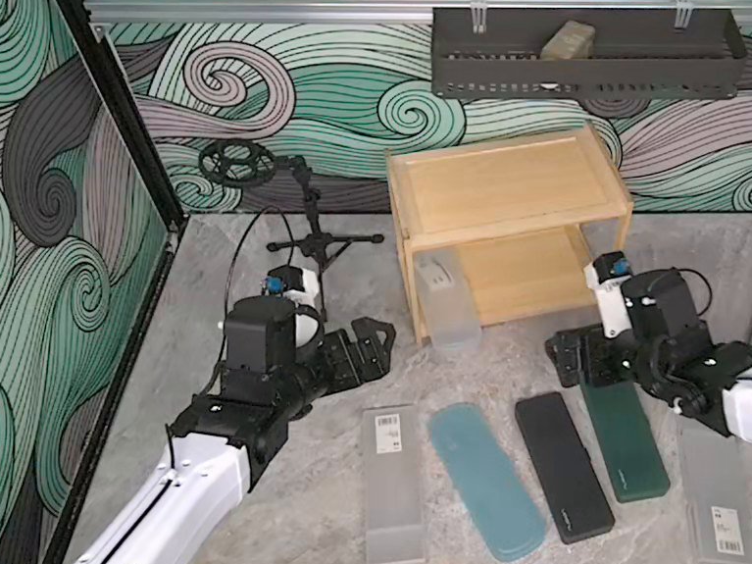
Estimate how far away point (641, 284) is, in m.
0.71
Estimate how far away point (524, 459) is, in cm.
94.6
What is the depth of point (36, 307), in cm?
90.4
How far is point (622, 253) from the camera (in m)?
0.81
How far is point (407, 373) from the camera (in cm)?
103.4
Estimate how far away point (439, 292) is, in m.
1.09
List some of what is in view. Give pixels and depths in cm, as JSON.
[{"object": "black pencil case", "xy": [580, 505], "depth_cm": 88.2}, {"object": "black mini tripod stand", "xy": [231, 162], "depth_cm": 95.7}, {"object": "beige block in tray", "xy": [572, 40], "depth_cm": 92.8}]
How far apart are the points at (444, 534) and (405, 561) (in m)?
0.06
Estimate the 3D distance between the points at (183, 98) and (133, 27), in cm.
12.6
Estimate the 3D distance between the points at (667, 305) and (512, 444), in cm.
37.0
